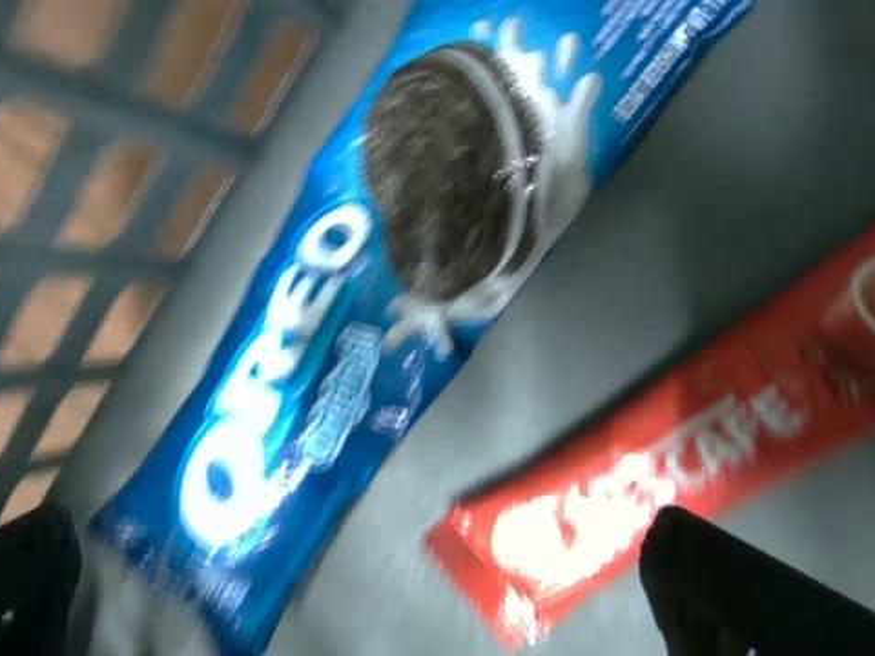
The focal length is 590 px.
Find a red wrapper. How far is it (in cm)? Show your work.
Position in the image: (815, 374)
Endpoints: (678, 369), (758, 488)
Apparent size = sqrt((758 - 678)^2 + (488 - 369)^2) = 143 px
Real size ≈ 2.6 cm
Distance = focal length * real size / apparent size = 590 * 2.6 / 143 = 10.7 cm
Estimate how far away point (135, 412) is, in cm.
17.9
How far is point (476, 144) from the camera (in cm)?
11.2
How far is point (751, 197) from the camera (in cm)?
11.0
